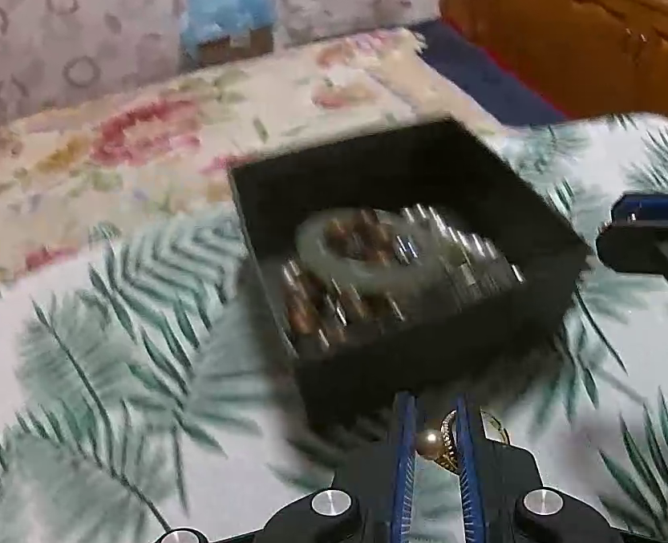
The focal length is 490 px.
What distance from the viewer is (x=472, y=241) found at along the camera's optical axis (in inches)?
9.71

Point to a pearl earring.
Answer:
[438,447]

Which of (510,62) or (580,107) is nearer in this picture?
(580,107)

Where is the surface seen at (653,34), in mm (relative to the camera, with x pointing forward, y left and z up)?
(1081, -881, 709)

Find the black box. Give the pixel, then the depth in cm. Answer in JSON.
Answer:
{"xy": [430, 253], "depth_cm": 23.9}

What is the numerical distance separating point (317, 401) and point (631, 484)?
0.434 feet

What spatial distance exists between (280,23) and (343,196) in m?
1.922

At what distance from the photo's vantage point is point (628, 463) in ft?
0.549

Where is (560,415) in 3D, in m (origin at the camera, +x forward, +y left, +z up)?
(0.190, -0.095, -0.062)

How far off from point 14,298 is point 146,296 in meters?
0.105

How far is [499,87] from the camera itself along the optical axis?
105.6cm

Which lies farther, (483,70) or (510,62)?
(510,62)

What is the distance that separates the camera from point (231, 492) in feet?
0.599

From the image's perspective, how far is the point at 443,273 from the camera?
0.227m

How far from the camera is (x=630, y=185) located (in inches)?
11.83

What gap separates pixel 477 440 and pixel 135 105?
1274mm

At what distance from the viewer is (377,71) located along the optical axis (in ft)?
3.824

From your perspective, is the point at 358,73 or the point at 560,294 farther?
the point at 358,73

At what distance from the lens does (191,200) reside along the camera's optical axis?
809 millimetres
